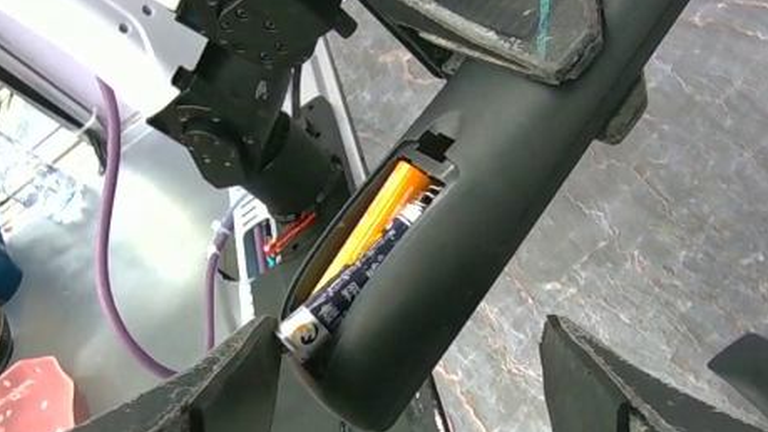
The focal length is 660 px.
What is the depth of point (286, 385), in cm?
43.1
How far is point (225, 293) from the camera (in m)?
0.516
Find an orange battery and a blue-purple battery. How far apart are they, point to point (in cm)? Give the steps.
Orange battery: at (409, 183), depth: about 15.2 cm
Blue-purple battery: at (312, 322), depth: about 14.7 cm
Difference across the image: about 3.8 cm
Depth difference = 15.2 - 14.7 = 0.5 cm
Straight-line distance = sqrt(difference across the image^2 + depth difference^2) = sqrt(3.8^2 + 0.5^2) = 3.8 cm
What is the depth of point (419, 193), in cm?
15.0
